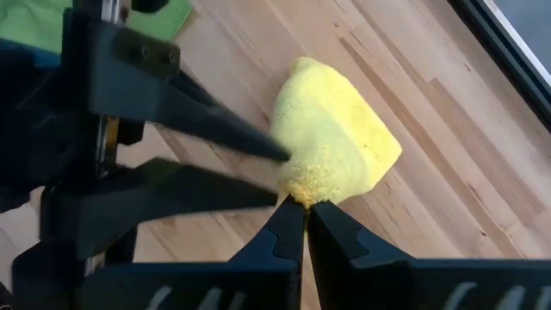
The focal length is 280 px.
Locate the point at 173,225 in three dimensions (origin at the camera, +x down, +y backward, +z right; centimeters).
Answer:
(9.5, -38.7, -14.4)

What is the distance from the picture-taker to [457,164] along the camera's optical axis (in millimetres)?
364

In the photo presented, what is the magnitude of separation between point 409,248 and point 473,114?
0.195 metres

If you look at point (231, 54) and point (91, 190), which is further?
point (231, 54)

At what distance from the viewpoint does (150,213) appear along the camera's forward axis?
12.8 cm

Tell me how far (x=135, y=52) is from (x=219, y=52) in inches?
11.04

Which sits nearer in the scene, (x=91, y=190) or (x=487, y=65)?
(x=91, y=190)

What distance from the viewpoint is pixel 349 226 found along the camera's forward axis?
0.246 feet

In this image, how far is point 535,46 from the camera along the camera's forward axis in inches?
13.52

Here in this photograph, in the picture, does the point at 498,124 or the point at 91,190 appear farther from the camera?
the point at 498,124

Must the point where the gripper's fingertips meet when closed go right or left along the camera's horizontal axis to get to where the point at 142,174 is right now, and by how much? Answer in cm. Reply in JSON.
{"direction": "left", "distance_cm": 7.4}

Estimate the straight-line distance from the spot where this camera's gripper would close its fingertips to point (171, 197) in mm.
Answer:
65

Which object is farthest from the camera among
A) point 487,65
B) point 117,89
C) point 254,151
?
point 487,65

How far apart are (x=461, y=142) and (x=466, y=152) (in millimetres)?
15

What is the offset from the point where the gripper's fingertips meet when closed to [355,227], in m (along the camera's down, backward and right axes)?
(0.000, 0.035, 0.010)

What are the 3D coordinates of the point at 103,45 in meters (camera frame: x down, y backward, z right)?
(-0.041, -0.103, -0.065)

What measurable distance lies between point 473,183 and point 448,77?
143 millimetres

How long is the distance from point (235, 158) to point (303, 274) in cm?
18.1

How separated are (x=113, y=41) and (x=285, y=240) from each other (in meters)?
0.098

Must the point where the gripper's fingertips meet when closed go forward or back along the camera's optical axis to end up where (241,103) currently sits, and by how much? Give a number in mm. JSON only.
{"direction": "forward", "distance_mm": 265}

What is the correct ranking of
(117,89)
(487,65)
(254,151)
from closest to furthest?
(117,89) < (254,151) < (487,65)

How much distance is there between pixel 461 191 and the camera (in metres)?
0.365

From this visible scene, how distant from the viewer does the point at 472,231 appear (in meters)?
0.366

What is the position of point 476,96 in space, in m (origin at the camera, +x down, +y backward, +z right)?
(-0.077, -0.359, 0.258)

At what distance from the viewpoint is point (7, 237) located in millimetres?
400

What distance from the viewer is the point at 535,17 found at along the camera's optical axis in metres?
0.344

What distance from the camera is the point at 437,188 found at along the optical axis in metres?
0.367
